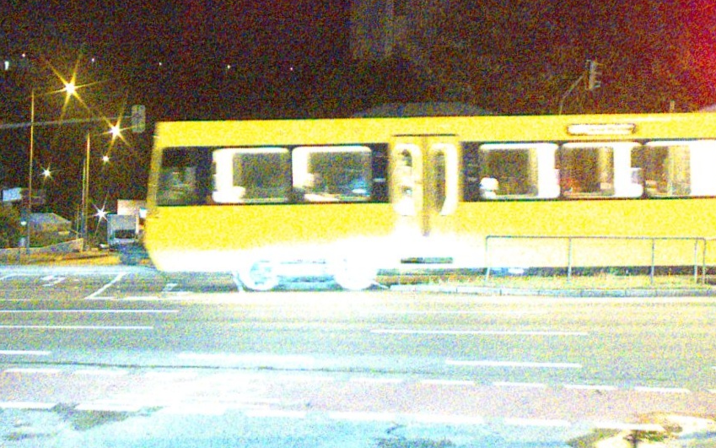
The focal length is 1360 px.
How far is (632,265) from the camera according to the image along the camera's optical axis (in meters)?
28.1

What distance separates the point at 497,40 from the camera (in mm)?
55540

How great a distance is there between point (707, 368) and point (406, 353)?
3.45 m

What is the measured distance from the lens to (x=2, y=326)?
65.3 ft

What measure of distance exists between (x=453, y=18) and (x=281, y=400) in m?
45.6

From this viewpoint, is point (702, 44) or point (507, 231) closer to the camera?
point (507, 231)

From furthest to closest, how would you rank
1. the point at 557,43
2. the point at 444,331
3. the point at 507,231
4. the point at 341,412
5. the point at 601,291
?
the point at 557,43 → the point at 507,231 → the point at 601,291 → the point at 444,331 → the point at 341,412

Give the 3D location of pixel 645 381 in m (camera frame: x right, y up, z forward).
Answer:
(2.96, -1.55, 14.16)

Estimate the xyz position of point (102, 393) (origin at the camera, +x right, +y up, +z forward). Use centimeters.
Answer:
(-230, -146, 1221)

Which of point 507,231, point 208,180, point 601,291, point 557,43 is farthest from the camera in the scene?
point 557,43

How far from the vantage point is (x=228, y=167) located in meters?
28.0

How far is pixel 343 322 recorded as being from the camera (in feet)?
67.3

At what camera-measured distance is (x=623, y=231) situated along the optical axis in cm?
2812

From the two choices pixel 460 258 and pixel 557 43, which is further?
pixel 557 43

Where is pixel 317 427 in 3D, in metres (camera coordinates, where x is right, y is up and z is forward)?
(-0.31, -1.51, 10.58)

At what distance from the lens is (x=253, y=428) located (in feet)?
34.2

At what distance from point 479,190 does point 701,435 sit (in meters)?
18.0

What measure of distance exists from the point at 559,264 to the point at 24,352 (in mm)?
14694

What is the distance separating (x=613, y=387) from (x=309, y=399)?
325cm

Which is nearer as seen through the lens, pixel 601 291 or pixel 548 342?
pixel 548 342

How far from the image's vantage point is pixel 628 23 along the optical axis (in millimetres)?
55382

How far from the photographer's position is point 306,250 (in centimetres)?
2823

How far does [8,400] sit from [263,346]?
5647mm
